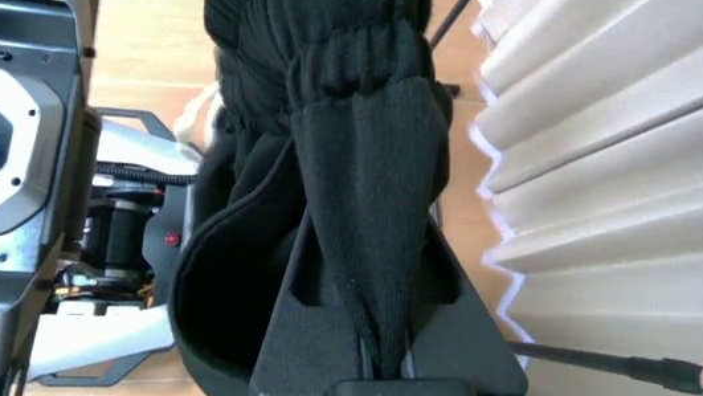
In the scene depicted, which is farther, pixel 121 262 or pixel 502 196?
pixel 502 196

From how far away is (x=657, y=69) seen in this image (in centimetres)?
83.4

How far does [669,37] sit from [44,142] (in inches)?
39.03

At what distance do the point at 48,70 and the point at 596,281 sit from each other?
1.145 metres

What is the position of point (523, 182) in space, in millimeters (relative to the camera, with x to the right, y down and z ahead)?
(515, -50, 1316)

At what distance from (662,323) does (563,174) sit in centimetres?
39.3

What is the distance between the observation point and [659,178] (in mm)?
855

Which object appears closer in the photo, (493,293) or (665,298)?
(665,298)

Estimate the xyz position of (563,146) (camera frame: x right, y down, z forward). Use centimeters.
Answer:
(53.4, -13.2, 110.9)

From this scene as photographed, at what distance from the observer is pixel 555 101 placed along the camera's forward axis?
1.120 meters

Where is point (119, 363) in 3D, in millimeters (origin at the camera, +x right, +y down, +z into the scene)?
(-465, 332, 838)

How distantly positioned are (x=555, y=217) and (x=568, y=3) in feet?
1.755

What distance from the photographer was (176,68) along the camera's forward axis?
47.65 inches

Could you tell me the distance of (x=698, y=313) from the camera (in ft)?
2.653

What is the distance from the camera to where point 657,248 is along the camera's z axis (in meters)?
0.881

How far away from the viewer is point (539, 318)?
4.114 ft

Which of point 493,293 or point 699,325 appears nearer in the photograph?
point 699,325

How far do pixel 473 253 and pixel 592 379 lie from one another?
16.54 inches

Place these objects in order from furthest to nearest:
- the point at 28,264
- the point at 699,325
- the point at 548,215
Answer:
the point at 548,215, the point at 699,325, the point at 28,264

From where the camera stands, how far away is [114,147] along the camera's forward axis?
2.997 ft

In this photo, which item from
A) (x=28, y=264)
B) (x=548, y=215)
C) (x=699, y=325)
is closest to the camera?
(x=28, y=264)

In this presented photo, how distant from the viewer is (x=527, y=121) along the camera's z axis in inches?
48.67

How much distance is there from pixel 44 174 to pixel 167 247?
23.24 inches
